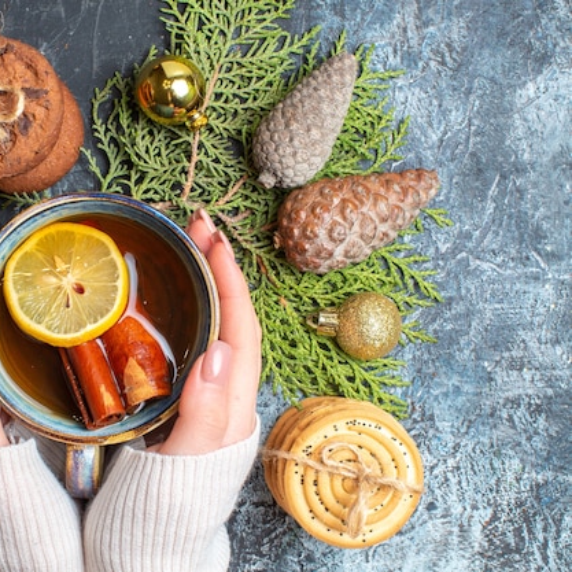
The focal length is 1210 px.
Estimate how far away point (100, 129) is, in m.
0.58
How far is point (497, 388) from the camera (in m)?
0.59
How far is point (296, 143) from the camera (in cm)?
54.1
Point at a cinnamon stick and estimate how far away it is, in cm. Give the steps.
Pixel: (137, 362)
Endpoints: (122, 317), (150, 399)
Apparent size = √((150 - 122)² + (399 - 317)²) = 87 px
True size ≈ 3.7 cm
Depth = focal length · true size / apparent size = 1210 · 3.7 / 87 = 51.5 cm
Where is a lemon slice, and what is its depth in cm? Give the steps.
Pixel: (66, 284)
Endpoints: (11, 314), (121, 253)
Apparent size = √((121 - 11)² + (314 - 253)²) = 126 px
True size ≈ 5.4 cm
Depth = focal length · true size / apparent size = 1210 · 5.4 / 126 = 51.9 cm
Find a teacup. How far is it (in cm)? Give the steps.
Pixel: (41, 364)
Endpoints: (33, 430), (157, 210)
Apparent size = √((157 - 33)² + (430 - 210)²) = 253 px
True size ≈ 10.7 cm
Depth = focal length · true size / apparent size = 1210 · 10.7 / 253 = 51.2 cm
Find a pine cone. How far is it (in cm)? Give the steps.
Pixel: (350, 217)
Endpoints: (276, 246), (438, 181)
Apparent size = √((438 - 276)² + (246 - 181)²) = 175 px
True size ≈ 7.9 cm
Depth = focal length · true size / apparent size = 1210 · 7.9 / 175 = 54.6 cm
